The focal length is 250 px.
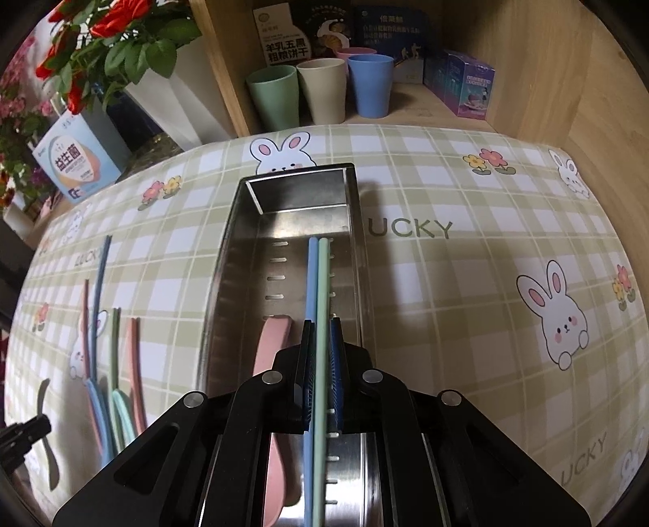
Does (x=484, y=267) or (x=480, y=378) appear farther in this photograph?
(x=484, y=267)

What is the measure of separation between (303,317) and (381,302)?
0.06 meters

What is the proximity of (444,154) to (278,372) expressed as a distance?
0.958ft

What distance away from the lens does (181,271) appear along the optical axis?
0.21 meters

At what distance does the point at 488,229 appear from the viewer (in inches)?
7.43

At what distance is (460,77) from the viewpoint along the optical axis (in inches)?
11.11

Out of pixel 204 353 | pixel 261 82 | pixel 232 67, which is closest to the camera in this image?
pixel 204 353

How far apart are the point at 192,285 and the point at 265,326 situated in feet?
0.29

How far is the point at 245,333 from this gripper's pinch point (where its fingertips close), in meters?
0.07

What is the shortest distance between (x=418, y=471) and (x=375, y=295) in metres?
0.14

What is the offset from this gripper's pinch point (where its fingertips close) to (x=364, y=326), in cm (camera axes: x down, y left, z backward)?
(-0.8, -2.1, 0.6)

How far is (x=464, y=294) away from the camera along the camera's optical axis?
0.16 metres

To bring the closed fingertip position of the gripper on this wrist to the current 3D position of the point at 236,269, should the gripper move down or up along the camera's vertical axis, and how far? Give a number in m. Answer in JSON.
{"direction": "up", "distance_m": 0.036}

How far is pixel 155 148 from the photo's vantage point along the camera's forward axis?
449 mm

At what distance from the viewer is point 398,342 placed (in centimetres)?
15.3

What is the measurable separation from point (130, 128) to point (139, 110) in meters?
0.05

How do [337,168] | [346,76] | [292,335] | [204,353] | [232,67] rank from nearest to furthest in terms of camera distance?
[204,353] → [292,335] → [337,168] → [232,67] → [346,76]

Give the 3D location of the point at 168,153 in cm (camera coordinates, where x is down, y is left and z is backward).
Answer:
(-24.1, 31.4, -41.1)

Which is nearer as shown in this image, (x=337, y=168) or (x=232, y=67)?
(x=337, y=168)

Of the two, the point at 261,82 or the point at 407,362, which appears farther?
the point at 261,82

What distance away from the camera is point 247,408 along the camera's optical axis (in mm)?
63

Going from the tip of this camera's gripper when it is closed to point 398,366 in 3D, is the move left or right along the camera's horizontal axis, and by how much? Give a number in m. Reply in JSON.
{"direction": "right", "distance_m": 0.048}

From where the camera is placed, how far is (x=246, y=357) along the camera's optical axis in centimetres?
15.9

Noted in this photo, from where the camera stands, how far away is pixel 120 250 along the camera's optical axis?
243 millimetres

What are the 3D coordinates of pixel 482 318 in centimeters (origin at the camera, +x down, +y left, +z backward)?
(3.5, -11.6, -15.1)

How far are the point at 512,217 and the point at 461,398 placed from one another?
0.22 m

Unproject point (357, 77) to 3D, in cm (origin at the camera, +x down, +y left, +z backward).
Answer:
(-28.3, -5.6, -28.8)
